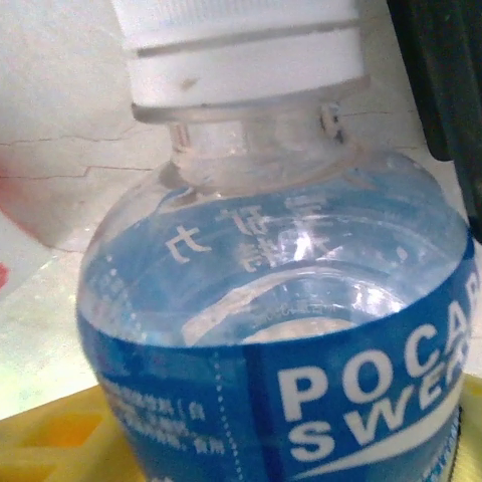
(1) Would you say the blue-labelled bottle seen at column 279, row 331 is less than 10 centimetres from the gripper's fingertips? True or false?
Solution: True.
